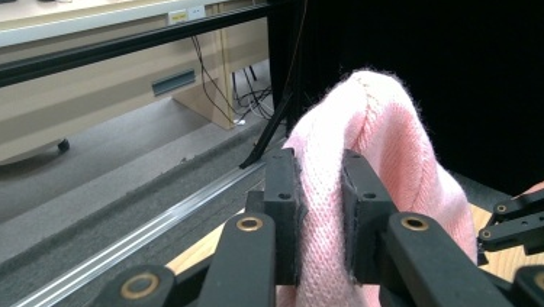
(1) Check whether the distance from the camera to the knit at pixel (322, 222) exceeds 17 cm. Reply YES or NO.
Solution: NO
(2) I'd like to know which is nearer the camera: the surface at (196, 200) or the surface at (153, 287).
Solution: The surface at (153, 287)
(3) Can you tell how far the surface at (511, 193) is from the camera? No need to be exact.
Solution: 124 cm
